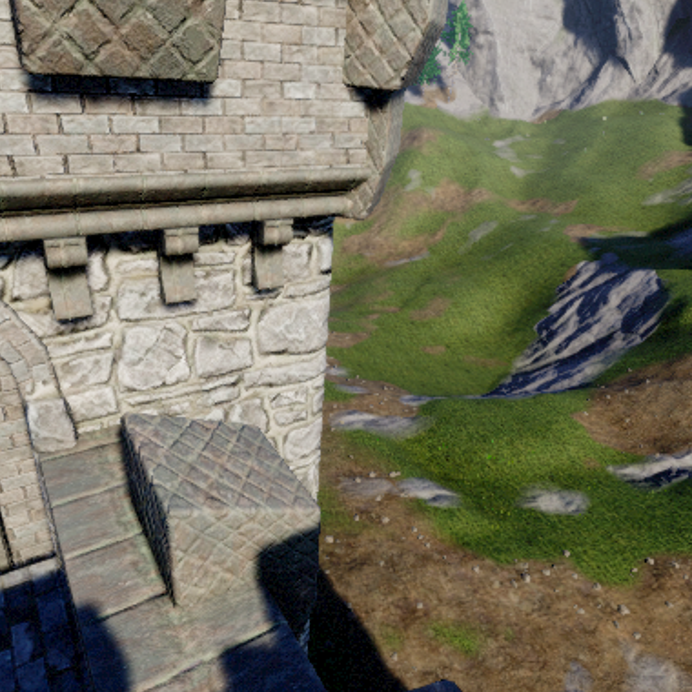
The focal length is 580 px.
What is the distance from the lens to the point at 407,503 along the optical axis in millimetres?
23165

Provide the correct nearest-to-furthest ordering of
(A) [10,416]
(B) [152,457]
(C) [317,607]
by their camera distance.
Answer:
(B) [152,457]
(A) [10,416]
(C) [317,607]

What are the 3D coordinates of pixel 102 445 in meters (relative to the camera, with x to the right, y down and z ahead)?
(-2.52, 1.03, 6.18)

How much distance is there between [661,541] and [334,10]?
2176cm

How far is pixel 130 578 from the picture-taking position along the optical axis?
4738mm

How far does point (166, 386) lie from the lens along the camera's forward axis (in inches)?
261

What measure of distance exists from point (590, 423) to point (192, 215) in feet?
89.6

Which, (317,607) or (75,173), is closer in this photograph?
(75,173)

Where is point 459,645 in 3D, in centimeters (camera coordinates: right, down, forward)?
(341, 891, 1730)

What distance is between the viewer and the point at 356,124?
586 centimetres

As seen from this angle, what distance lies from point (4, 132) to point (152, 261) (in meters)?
1.77

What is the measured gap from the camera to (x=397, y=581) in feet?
63.0

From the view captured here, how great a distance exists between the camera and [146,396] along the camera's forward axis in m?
6.54

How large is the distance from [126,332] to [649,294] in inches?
1601

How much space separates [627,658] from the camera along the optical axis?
17188mm

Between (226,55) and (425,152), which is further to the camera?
(425,152)

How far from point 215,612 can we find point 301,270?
12.4 ft

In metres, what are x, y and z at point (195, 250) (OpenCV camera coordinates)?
(-1.45, -0.93, 5.72)

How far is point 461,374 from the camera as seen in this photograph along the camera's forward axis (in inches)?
1619

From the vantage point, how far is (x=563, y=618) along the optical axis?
721 inches

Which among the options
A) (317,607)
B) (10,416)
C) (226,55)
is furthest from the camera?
(317,607)

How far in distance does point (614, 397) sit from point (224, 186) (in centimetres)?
2958

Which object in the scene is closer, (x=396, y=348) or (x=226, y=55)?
(x=226, y=55)
